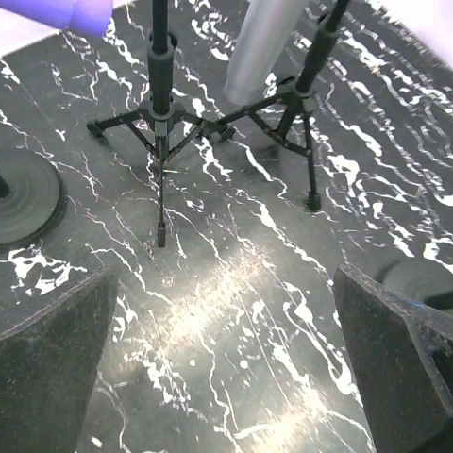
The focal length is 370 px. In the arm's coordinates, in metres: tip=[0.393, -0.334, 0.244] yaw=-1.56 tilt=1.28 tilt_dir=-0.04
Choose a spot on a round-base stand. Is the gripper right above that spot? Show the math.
Round-base stand: pixel (11, 222)
Going straight down, the gripper lands at: (190, 338)
Offset right in the image ≈ -0.176 m
Offset up in the image ≈ 0.101 m
Image right, in the arm's axes = (cos(yaw), sin(yaw)) = (cos(-1.56), sin(-1.56)) = (0.011, -1.000)
Image up, in the arm's axes = (-sin(yaw), cos(yaw)) = (1.000, 0.011)
Move = offset right · image right + offset up · image up = -0.176 · (0.011, -1.000) + 0.101 · (1.000, 0.011) = (0.099, 0.177) m
Goal = tip + move = (0.393, -0.334) + (0.099, 0.177) = (0.492, -0.157) m
Distance to move = √(0.099² + 0.177²) = 0.203 m
Lined up (within 0.02 m)? 0.203 ≥ 0.02, so no
